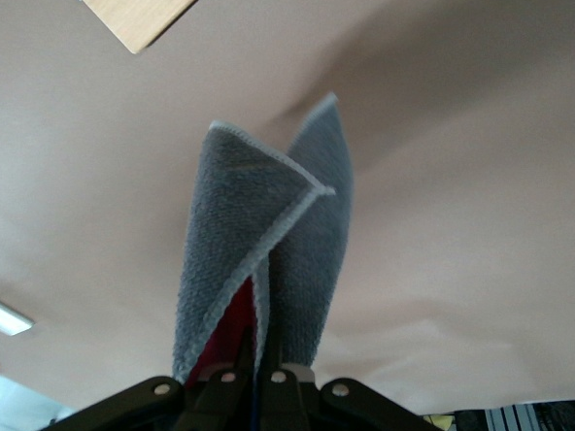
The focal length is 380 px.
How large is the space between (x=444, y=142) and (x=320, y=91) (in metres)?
0.136

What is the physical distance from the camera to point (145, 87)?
0.395 m

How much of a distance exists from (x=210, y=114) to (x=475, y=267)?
1.264 feet

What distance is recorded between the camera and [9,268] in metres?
0.700

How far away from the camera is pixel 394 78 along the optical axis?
0.343 meters

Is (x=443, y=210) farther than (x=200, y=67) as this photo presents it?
Yes

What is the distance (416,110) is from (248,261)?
276mm

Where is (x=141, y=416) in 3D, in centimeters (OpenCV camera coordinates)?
(-3.9, 5.4, 10.0)

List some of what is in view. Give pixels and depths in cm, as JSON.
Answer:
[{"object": "cloth", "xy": [259, 239], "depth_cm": 16.4}]

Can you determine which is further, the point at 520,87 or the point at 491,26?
the point at 520,87

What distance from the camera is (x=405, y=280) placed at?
0.531 meters

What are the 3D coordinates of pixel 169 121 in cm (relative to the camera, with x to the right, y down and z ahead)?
(-13.1, -10.5, 41.8)

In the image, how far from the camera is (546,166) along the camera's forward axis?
37.7 cm

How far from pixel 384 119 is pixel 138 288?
0.519m

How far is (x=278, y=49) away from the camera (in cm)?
34.4

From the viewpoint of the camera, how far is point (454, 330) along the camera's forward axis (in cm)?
59.4

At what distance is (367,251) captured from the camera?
1.658ft

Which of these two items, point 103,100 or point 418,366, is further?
point 418,366
